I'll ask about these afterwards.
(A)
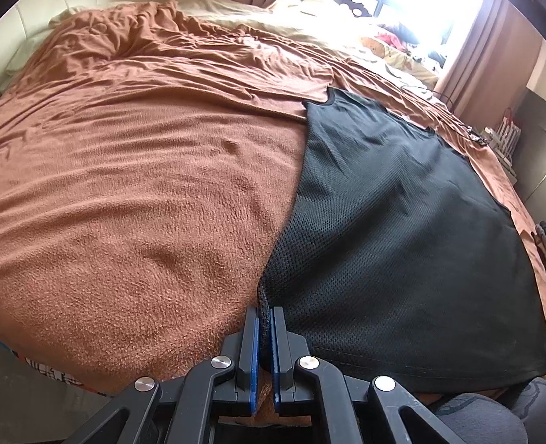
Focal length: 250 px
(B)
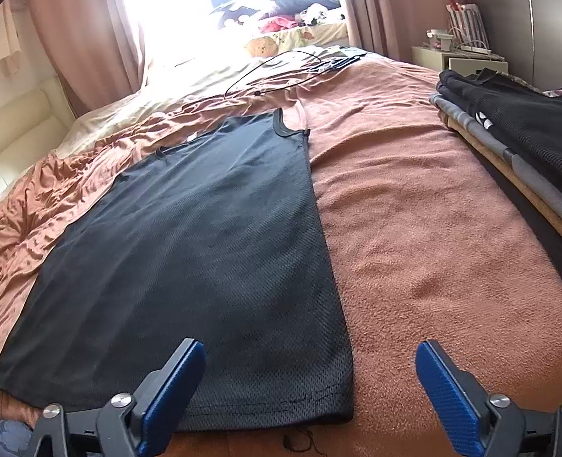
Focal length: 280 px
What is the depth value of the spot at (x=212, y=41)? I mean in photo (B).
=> Roughly 1.498 m
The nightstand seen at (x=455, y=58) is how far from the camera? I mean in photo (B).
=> Roughly 1.089 m
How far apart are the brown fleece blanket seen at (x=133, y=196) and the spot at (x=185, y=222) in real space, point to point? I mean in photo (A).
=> Roughly 0.044 m
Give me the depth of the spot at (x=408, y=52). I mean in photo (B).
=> Roughly 1.273 m
